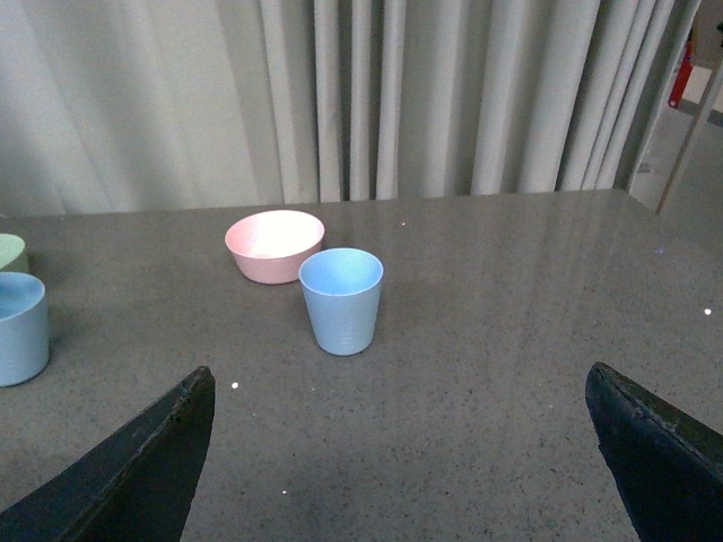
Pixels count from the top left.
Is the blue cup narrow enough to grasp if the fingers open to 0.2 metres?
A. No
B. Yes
B.
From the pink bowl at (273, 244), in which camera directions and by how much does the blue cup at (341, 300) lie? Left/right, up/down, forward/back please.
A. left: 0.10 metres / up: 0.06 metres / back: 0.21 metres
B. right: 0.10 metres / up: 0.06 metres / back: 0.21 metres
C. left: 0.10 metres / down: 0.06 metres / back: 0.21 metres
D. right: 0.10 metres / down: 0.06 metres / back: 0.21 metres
D.
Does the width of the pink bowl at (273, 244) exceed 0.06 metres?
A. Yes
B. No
A.
